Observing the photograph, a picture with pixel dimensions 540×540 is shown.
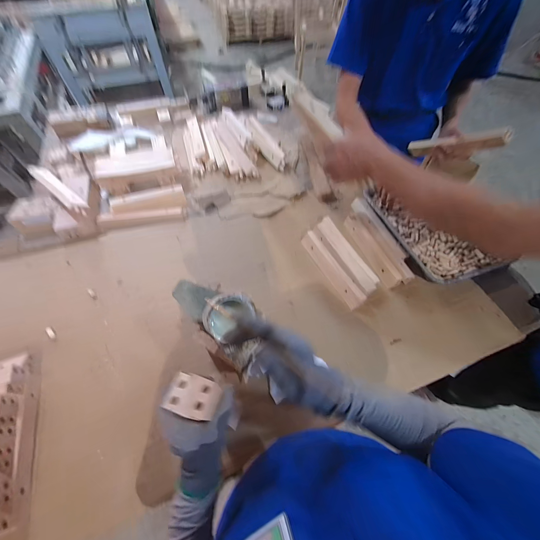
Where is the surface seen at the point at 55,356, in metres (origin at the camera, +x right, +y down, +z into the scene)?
(-0.490, 0.199, 0.567)

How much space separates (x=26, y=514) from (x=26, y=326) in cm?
37.3

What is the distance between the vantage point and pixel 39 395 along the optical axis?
1.711 feet

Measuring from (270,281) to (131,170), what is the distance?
1.921 ft

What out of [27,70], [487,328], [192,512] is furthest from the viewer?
[27,70]

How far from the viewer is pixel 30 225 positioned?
0.731 metres

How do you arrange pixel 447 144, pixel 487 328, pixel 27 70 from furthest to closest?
1. pixel 27 70
2. pixel 447 144
3. pixel 487 328

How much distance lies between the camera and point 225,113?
1.005m

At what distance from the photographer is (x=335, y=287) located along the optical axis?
65.8cm

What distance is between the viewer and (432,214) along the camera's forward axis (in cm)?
42.7

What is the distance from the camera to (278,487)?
0.979 ft

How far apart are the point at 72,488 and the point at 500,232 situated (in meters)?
0.828

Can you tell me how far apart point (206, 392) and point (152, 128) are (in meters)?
1.160

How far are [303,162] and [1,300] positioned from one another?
1.002 m

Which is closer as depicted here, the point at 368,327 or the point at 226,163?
the point at 368,327

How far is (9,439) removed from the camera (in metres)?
0.442

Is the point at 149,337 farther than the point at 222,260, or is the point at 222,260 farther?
the point at 222,260

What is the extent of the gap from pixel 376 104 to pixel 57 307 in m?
1.144

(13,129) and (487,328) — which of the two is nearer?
(487,328)

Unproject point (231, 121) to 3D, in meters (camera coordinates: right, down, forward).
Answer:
(-0.152, -0.594, 0.988)

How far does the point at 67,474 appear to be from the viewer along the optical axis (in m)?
0.465

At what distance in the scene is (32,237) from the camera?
744 millimetres

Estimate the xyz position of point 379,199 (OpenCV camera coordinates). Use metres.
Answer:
(0.354, -0.229, 0.803)
